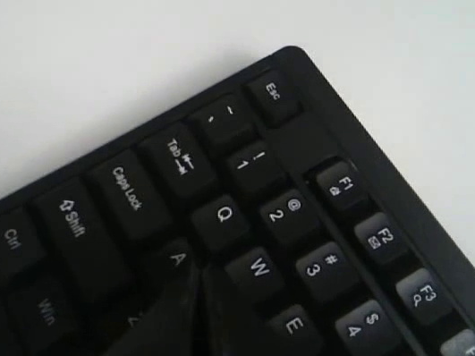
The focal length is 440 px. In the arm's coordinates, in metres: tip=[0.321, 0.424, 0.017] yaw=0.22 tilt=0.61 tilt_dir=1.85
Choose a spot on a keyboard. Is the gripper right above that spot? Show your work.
Keyboard: at (258, 179)
Going straight down, the gripper lands at: (199, 319)
Gap right in the picture ≈ 0.018 m
Gap up in the picture ≈ 0.042 m
Picture right, in the arm's axes = (cos(yaw), sin(yaw)) = (cos(0.22), sin(0.22)) = (0.976, 0.218)
Picture up, in the arm's axes = (-sin(yaw), cos(yaw)) = (-0.218, 0.976)
Move = gap right · picture right + gap up · picture up = 0.018 · (0.976, 0.218) + 0.042 · (-0.218, 0.976) = (0.008, 0.045) m
Goal = tip + move = (0.321, 0.424) + (0.008, 0.045) = (0.329, 0.469) m
Length of the move = √(0.008² + 0.045²) = 0.046 m
Lined up (within 0.02 m)? 0.046 ≥ 0.02, so no
